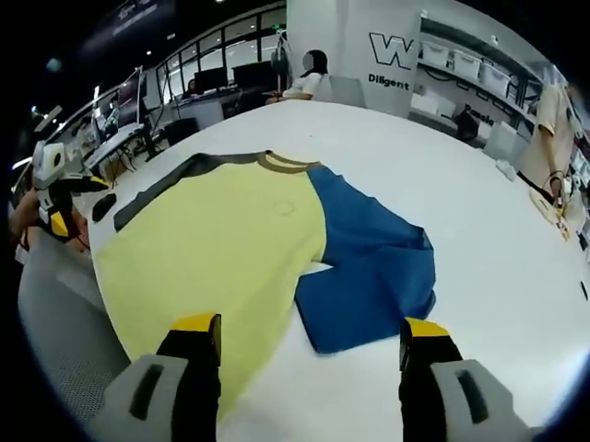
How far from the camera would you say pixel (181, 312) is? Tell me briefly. Looks like 16.7 cm.
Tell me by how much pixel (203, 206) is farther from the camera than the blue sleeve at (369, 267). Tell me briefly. Approximately 8.0 cm.
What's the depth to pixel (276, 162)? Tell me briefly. 37.1 cm, roughly.
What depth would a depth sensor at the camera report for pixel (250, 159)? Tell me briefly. It's about 38.4 cm away.
